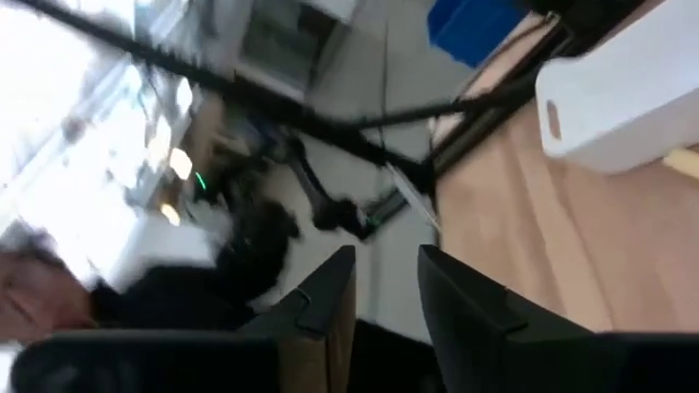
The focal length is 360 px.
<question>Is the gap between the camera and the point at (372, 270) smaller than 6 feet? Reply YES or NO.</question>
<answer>NO</answer>
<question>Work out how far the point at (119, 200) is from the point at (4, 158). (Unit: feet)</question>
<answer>approx. 3.4 feet</answer>
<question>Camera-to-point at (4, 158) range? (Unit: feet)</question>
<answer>approx. 10.3 feet</answer>
